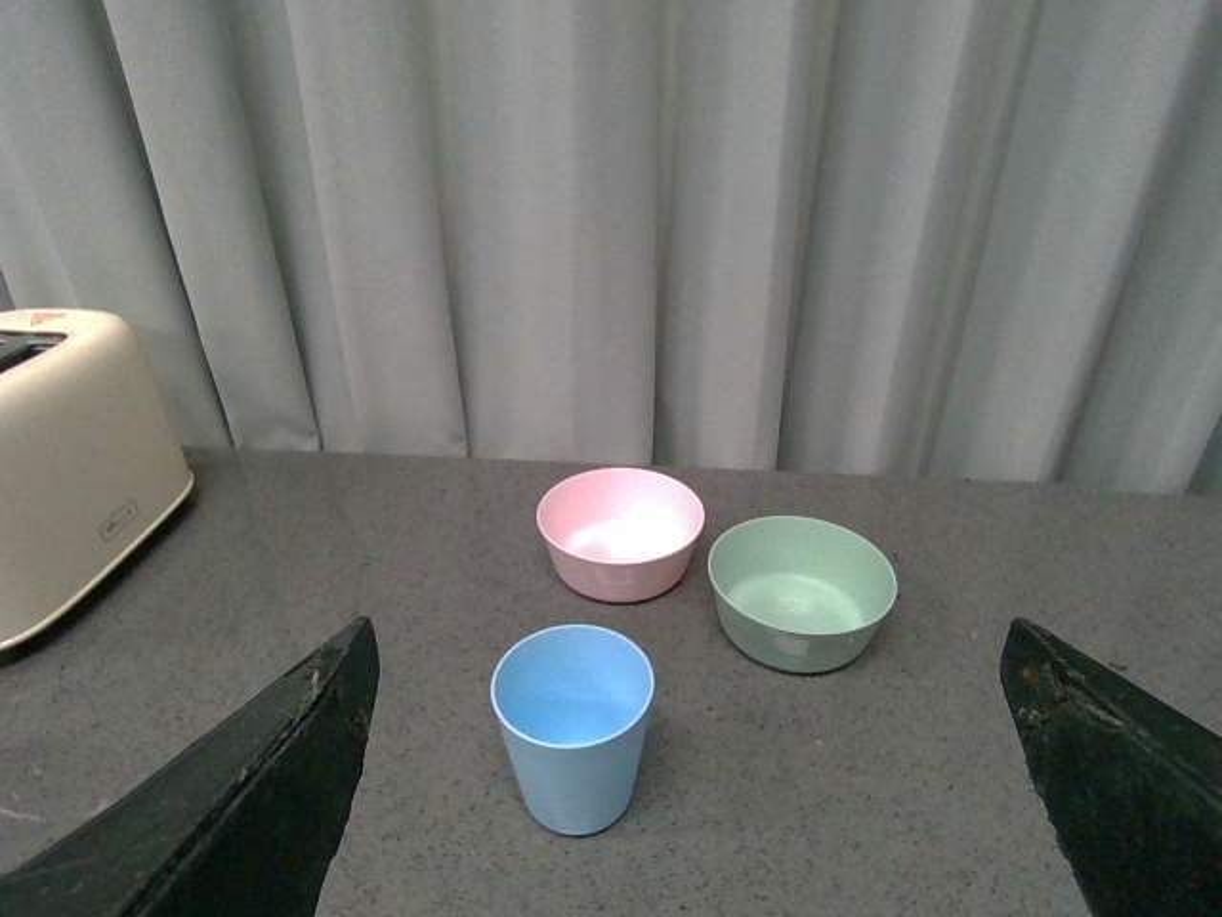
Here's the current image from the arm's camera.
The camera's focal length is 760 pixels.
3.4 inches wide hole, the pink bowl at (619, 533) pass or not
Return a boolean.
Answer: False
dist the pale pleated curtain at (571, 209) to the pink bowl at (619, 533) (inches)? Leave out the unit.
Answer: 9.8
How far does the pink bowl at (619, 533) lie from the point of view of this shot (inches)? Leave out the unit.
Answer: 23.6
Need depth of the pale green bowl at (802, 587) from the camera. I need it in inches. Leave out the unit.
Answer: 21.3
